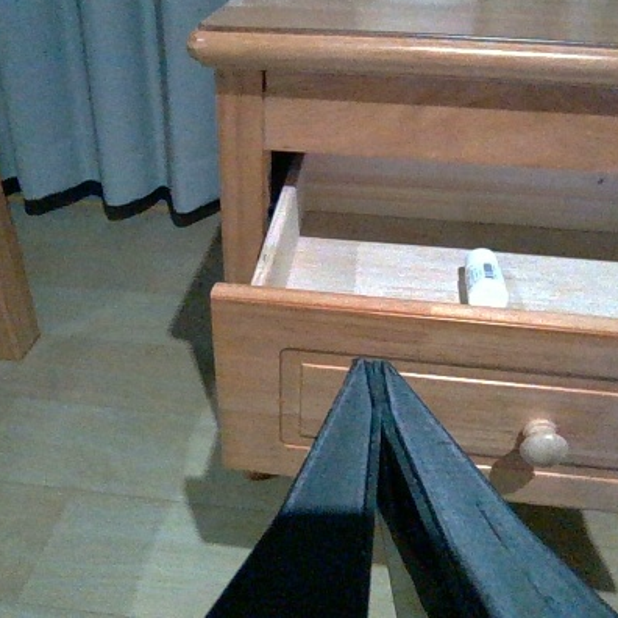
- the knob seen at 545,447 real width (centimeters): 2.3
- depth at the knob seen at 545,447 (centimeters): 32.8
